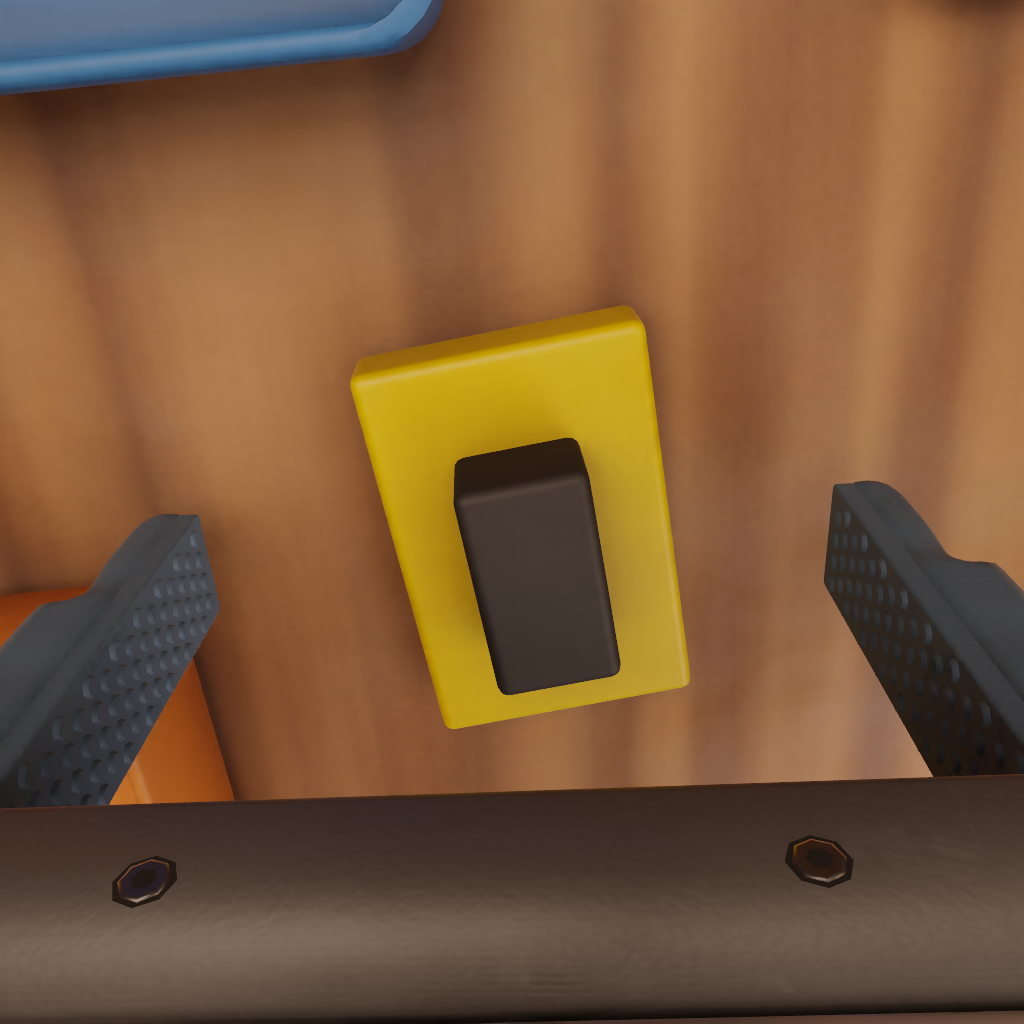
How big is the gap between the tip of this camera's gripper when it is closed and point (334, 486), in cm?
3.8

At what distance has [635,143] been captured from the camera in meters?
0.151

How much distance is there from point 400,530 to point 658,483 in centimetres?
4.6

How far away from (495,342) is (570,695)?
0.071 meters

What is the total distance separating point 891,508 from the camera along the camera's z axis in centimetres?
14.5

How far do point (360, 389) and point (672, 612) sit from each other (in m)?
0.071

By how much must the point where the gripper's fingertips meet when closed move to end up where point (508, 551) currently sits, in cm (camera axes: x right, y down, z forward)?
(-0.1, 0.0, -1.5)

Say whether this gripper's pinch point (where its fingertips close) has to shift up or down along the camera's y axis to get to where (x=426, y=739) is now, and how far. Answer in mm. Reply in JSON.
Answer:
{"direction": "down", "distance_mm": 43}

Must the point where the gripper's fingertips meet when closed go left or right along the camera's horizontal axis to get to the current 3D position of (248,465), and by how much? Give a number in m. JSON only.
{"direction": "left", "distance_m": 0.050}

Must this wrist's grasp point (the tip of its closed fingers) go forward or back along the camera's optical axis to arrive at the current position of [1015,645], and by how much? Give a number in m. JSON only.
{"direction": "back", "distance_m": 0.053}

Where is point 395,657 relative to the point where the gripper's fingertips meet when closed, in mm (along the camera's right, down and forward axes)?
(-25, 24, 28)

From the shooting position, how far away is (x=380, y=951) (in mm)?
63

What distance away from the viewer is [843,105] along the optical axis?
15.0 cm

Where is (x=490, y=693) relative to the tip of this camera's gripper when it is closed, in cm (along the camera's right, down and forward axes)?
(-0.5, 2.9, 1.6)

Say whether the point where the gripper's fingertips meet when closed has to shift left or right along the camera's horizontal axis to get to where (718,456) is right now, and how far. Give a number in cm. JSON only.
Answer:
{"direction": "right", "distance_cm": 3.9}

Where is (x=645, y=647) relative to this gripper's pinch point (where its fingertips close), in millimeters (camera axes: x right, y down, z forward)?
(25, 20, 13)

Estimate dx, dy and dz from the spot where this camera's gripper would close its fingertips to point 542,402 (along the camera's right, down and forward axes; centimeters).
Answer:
(0.5, -2.5, -0.9)

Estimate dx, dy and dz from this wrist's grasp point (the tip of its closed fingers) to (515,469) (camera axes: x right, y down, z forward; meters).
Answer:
(0.000, -0.013, -0.014)

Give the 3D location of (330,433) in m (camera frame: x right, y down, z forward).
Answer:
(-0.034, -0.015, 0.170)

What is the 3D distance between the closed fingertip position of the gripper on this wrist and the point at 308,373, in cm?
4.8
